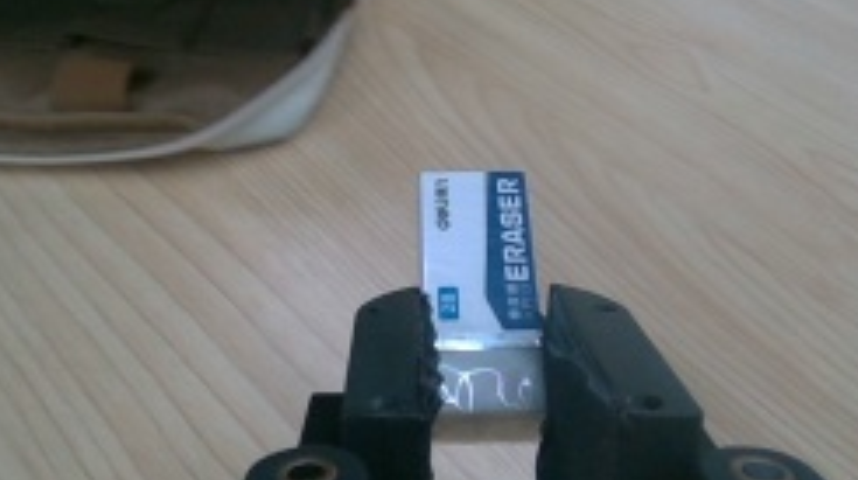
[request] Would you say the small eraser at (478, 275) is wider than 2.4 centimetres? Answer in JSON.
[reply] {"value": false}
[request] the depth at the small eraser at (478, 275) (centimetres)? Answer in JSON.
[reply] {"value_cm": 9.8}
